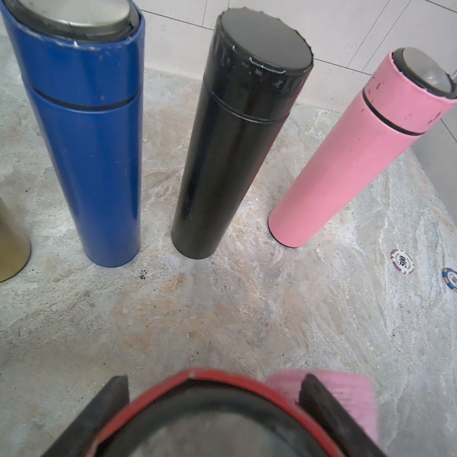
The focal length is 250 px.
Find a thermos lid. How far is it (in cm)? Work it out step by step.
Location: (260, 56)
Endpoints: (211, 46), (302, 85)
Size in pixels = √((302 - 211)² + (85 - 46)²) = 99 px
True size ≈ 5.7 cm
Depth = focal length × true size / size in pixels = 250 × 5.7 / 99 = 14.4 cm
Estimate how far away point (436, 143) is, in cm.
58.6
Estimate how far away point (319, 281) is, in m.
0.351
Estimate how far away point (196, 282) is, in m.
0.306
